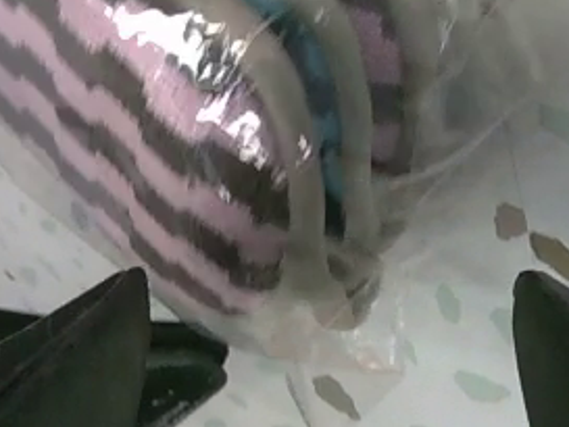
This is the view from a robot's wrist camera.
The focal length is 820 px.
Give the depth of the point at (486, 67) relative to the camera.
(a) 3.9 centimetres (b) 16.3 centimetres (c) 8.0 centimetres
b
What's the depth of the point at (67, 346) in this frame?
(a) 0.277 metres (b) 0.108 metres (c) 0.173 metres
b
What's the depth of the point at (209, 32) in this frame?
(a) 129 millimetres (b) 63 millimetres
a
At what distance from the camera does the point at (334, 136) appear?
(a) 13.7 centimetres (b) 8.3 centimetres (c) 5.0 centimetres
a
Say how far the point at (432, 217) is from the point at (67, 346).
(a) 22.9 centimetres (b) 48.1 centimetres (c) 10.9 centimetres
c
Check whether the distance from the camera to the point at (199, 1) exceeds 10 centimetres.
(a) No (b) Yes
b
